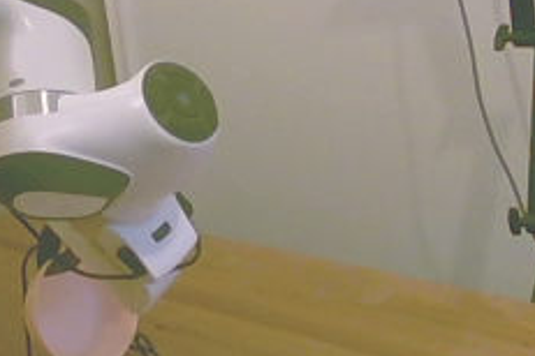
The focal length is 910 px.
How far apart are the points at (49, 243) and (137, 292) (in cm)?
11.9
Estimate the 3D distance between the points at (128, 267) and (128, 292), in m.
0.06
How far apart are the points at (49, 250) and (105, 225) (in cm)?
16.2
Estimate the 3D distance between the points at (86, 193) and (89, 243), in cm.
18.0
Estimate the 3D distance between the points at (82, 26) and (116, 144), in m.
0.11
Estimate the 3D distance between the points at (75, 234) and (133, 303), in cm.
8.2
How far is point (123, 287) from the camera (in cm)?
82.0
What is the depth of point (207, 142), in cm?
67.0
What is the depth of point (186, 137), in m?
0.65
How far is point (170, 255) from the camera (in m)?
0.77
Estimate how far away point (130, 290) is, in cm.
81.4
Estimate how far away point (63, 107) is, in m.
0.65
